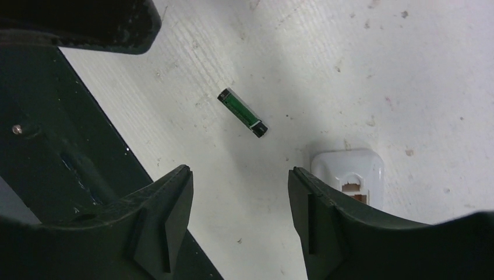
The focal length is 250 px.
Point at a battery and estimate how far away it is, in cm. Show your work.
Position in the image: (229, 98)
Endpoints: (222, 91), (264, 133)
Size in pixels = √((264 − 222)² + (133 − 91)²) = 59 px
Actual size ≈ 4.3 cm
Distance from the camera = focal length × actual size ÷ size in pixels = 250 × 4.3 ÷ 59 = 18.2 cm
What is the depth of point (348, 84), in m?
0.17
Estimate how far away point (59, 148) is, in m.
0.22
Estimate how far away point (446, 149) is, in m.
0.18
